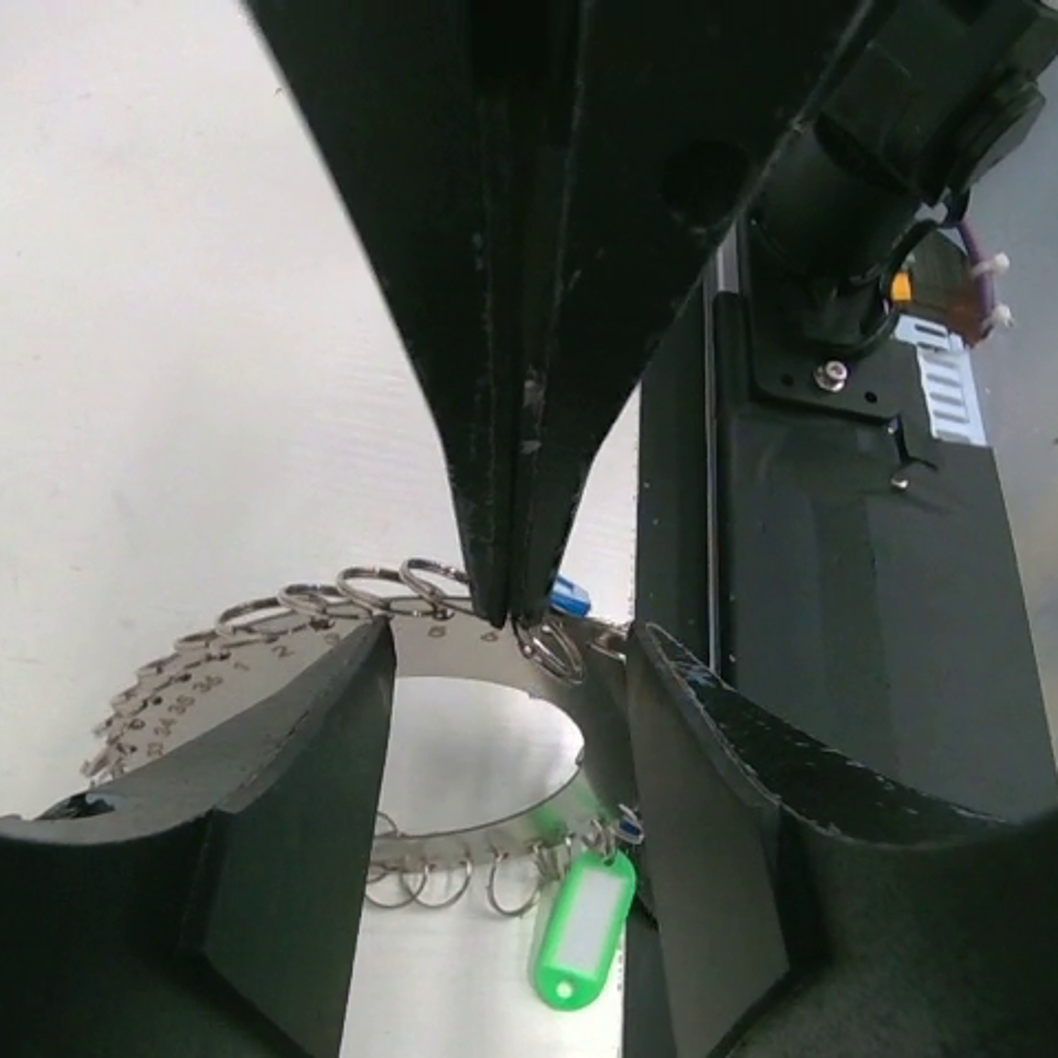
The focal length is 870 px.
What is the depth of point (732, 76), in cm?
6.5
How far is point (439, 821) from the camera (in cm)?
27.2
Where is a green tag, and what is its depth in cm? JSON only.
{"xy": [571, 964], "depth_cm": 25.1}
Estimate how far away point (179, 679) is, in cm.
17.9
